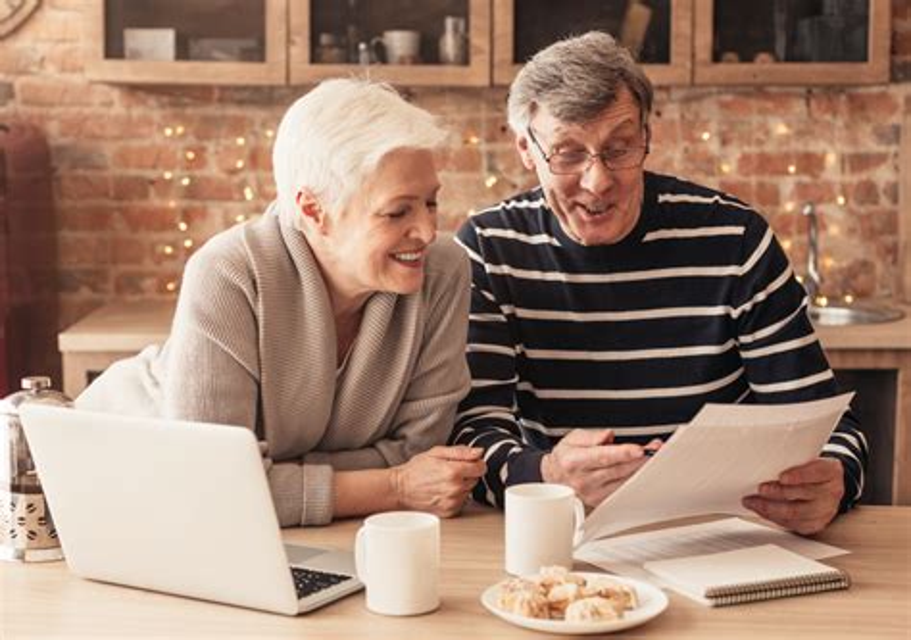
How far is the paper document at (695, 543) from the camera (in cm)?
196.6
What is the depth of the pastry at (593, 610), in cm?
161.8
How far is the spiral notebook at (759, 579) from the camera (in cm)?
179.2
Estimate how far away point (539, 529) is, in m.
1.835
